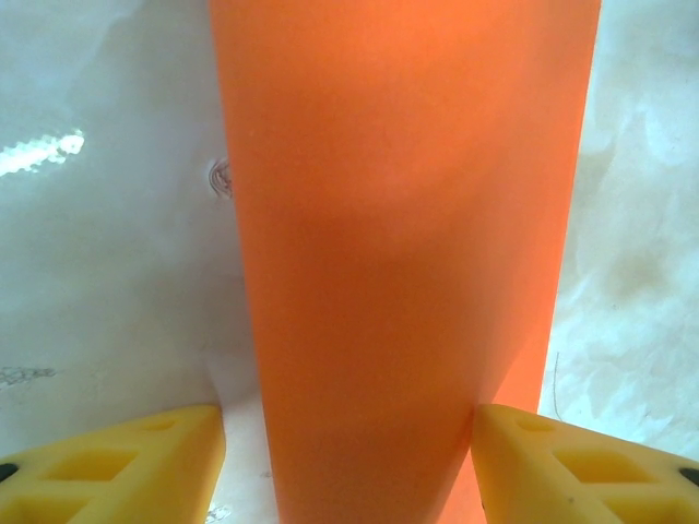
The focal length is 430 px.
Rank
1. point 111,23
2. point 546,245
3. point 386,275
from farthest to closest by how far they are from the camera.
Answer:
point 546,245 > point 386,275 > point 111,23

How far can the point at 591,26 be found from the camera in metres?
0.087

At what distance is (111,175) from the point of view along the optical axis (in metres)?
0.069

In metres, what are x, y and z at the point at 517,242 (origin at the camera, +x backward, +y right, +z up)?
(-0.098, 0.040, 0.005)

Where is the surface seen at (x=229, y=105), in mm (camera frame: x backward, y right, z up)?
(-69, -18, 26)

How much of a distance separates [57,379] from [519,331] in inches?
4.04

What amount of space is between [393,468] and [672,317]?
0.108 meters

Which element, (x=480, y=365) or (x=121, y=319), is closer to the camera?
(x=121, y=319)

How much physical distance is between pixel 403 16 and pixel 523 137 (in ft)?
0.119

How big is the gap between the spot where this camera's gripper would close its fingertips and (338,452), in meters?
0.007

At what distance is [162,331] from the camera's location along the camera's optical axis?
0.266 ft

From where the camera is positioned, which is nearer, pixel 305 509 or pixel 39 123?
pixel 39 123

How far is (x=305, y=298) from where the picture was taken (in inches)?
3.19

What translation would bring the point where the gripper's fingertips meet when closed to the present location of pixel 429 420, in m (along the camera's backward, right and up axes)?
(-0.003, 0.019, -0.001)

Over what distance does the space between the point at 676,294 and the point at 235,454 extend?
140 millimetres

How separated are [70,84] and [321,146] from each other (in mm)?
39

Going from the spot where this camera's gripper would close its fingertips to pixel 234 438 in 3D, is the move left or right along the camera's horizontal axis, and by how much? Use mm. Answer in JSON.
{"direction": "left", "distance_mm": 25}

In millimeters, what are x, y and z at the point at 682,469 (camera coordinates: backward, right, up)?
(-63, 50, -30)

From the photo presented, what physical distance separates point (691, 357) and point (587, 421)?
0.048 m

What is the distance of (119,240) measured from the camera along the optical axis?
73mm

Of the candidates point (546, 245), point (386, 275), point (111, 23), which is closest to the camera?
point (111, 23)

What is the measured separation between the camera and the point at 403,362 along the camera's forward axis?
9.0 centimetres

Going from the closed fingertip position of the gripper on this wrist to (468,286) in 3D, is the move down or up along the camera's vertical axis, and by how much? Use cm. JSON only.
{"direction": "up", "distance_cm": 3.0}

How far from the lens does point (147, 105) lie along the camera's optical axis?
6.7 centimetres

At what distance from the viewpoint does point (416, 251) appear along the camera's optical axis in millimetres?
83

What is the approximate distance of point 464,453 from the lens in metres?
0.105
